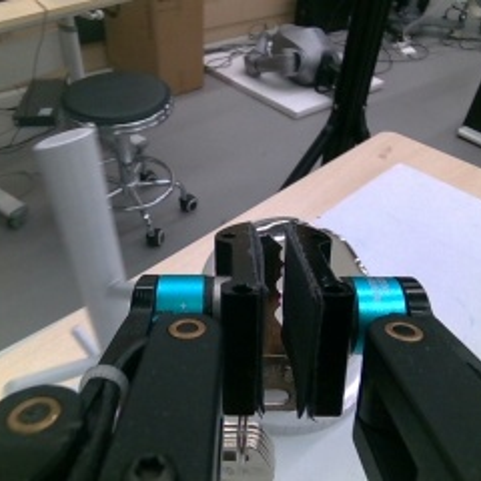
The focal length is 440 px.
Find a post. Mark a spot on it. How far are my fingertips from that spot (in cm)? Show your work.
Where the fingertips would meet: pixel (263, 269), depth ≈ 11.4 cm
Post: pixel (87, 231), depth ≈ 16.0 cm
Ahead = object depth − fingertip depth = 16.0 − 11.4 = 4.6 cm
Right of the fingertips ≈ -6.1 cm
Down from the fingertips ≈ -1.1 cm
Distance = √(ahead² + right² + down²) = √(4.6² + (-6.1)² + (-1.1)²) = 7.7 cm
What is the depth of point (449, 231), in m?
0.519
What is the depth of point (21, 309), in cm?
119.9
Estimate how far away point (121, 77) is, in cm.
128.9
